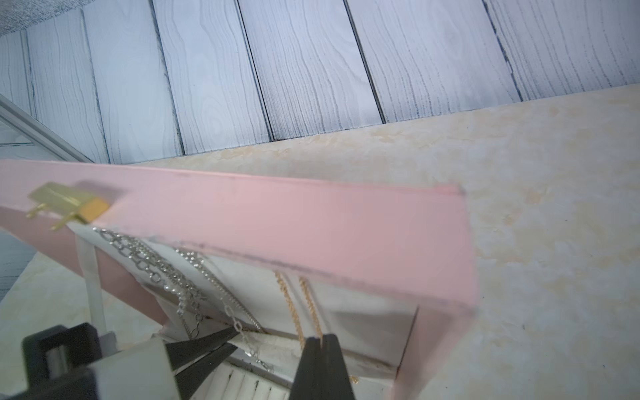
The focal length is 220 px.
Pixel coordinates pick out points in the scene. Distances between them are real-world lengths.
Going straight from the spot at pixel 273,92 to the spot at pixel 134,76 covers 251 millimetres.
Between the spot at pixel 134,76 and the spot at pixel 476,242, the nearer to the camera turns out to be the spot at pixel 476,242.
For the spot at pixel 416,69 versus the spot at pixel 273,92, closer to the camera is the spot at pixel 416,69.
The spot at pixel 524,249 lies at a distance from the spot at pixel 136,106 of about 649 millimetres.
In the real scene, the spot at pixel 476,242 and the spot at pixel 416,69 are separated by 235 millimetres, point to point.
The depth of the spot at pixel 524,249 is 249 millimetres.
